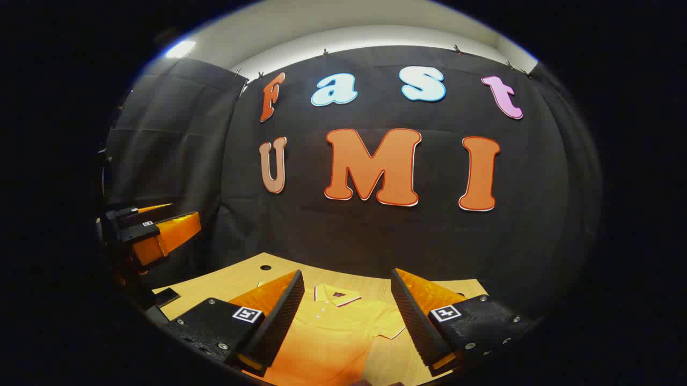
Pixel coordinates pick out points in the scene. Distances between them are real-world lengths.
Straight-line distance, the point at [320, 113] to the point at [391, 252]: 702 millimeters.
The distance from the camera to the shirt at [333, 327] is 336 millimeters.
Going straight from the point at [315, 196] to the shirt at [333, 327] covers 541 millimeters.
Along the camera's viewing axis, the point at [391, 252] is 620 millimeters out.
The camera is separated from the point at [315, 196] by 688 millimeters.
